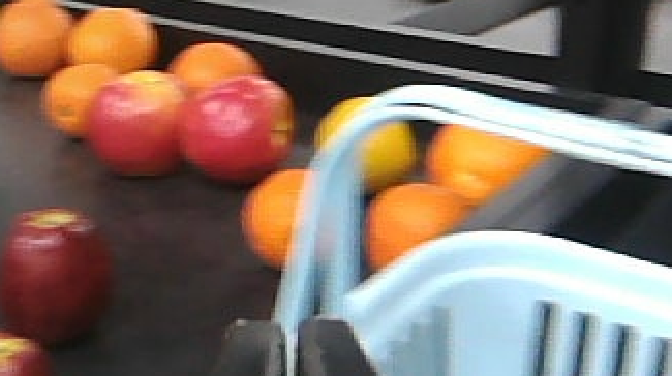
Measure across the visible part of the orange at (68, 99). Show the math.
True size ≈ 6.6 cm
Edge pixels: (55, 124), (88, 65)
Size in pixels = √((88 - 55)² + (124 - 65)²) = 68 px
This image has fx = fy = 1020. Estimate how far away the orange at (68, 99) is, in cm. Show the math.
Depth = focal length × true size / size in pixels = 1020 × 6.6 / 68 = 99.0 cm
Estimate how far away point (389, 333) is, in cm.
40.3
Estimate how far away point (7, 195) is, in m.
0.88
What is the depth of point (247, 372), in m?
0.10
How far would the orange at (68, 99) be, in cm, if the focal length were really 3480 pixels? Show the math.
Depth = focal length × true size / size in pixels = 3480 × 6.6 / 68 = 337.8 cm
